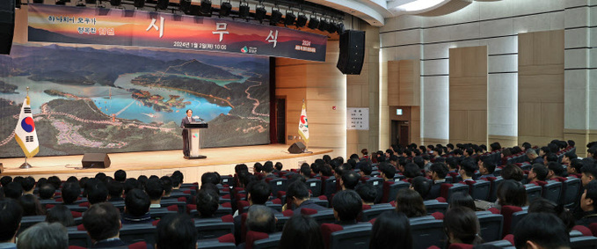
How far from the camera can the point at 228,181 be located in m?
7.23

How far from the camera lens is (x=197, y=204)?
3.34 m

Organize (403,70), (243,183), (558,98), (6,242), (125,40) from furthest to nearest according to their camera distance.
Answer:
1. (403,70)
2. (558,98)
3. (125,40)
4. (243,183)
5. (6,242)

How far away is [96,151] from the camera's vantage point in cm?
1236

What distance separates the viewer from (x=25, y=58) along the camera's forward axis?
37.5 feet

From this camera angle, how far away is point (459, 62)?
1305cm

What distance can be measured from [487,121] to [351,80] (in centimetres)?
405

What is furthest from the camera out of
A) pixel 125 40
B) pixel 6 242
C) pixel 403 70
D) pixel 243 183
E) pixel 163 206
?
pixel 403 70

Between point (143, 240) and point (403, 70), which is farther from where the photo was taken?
point (403, 70)

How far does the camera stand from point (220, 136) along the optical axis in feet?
47.4

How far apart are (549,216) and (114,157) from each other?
37.0 ft

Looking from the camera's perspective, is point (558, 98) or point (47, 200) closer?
point (47, 200)

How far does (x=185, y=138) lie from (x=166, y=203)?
7.08 metres

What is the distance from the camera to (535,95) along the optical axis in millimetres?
11758

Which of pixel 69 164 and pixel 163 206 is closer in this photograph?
pixel 163 206

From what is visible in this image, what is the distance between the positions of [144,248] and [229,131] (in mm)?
12357

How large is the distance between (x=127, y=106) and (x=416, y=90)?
799 cm

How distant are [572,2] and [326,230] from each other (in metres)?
10.9

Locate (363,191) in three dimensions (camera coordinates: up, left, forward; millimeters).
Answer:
(-530, -516, 3840)

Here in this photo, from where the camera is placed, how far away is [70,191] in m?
4.35

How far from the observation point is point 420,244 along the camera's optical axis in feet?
9.04

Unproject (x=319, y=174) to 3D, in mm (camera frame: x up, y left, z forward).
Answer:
(-700, -295, 6758)

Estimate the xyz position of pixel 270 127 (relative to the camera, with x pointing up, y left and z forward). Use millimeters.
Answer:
(-86, 913, 15719)
